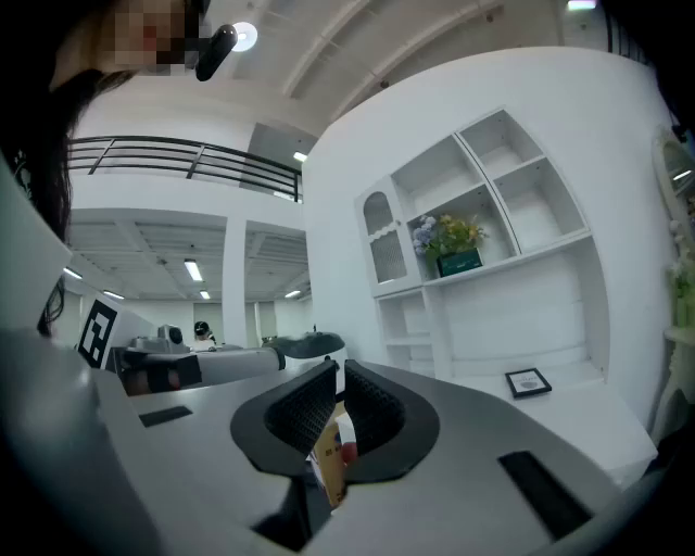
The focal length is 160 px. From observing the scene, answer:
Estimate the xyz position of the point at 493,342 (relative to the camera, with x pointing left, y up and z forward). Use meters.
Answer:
(-0.709, -0.312, 0.602)

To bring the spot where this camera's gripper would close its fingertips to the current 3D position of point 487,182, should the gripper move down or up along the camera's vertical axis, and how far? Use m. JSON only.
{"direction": "up", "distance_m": 0.426}

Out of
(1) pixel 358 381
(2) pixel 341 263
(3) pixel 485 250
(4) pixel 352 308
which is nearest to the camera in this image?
(1) pixel 358 381

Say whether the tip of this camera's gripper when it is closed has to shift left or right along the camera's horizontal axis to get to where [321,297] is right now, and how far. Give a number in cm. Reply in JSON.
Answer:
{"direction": "left", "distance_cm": 25.3}

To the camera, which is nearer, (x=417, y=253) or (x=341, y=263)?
(x=417, y=253)

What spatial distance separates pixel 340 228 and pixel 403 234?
887mm

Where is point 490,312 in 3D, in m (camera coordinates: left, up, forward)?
(-0.691, -0.165, 0.630)

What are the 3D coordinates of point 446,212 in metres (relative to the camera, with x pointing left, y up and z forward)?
(-0.470, 0.307, 0.667)

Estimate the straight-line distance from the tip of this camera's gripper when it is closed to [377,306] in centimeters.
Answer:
79.4

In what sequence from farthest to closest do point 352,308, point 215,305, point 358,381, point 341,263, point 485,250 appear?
point 215,305, point 341,263, point 352,308, point 485,250, point 358,381

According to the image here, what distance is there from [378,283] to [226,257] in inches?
57.62

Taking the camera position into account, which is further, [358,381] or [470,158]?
[470,158]

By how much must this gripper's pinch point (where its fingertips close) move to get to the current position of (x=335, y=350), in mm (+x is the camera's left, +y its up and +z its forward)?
(71, -444, 964)

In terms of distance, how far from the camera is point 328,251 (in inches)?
65.54

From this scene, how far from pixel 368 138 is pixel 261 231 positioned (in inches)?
63.95

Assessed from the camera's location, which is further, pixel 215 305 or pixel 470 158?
pixel 215 305

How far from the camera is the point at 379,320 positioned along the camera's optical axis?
0.85 meters

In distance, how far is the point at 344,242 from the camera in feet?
4.85

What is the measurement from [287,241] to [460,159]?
2.28 m

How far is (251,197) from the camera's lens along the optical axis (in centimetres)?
169.0

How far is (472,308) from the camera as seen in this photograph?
0.69 meters

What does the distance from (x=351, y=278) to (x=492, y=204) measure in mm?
1086

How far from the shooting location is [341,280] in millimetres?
1485

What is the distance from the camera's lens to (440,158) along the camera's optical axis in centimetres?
69.3

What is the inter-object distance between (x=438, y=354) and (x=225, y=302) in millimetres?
1643

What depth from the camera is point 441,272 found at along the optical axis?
2.421 ft

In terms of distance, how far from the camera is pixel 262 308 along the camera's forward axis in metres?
5.43
